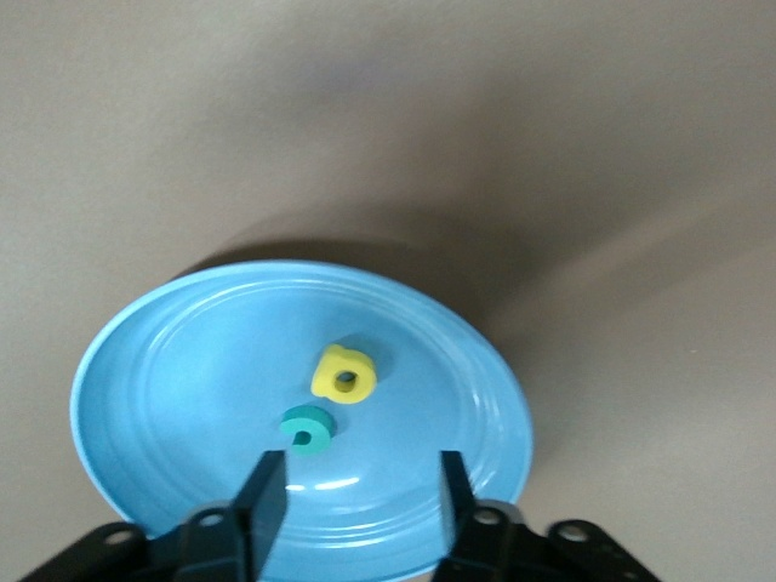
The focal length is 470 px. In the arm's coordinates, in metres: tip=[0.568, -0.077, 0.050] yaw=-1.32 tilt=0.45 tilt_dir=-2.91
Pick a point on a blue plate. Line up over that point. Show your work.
Blue plate: at (183, 364)
Going straight down, the gripper lands at: (367, 390)
Error right in the image: about -0.078 m
Error up in the image: about 0.013 m
Image right, in the arm's axes = (cos(yaw), sin(yaw)) = (cos(-1.32), sin(-1.32)) = (0.248, -0.969)
Image up, in the arm's axes = (-sin(yaw), cos(yaw)) = (0.969, 0.248)
Move = error right * image right + error up * image up = -0.078 * (0.248, -0.969) + 0.013 * (0.969, 0.248) = (-0.007, 0.079) m
Target = tip + move = (0.568, -0.077) + (-0.007, 0.079) = (0.561, 0.002) m
Length of the move = sqrt((-0.007)^2 + 0.079^2) = 0.079 m
Lined up before the move (within 0.02 m)? 0.079 >= 0.02, so no
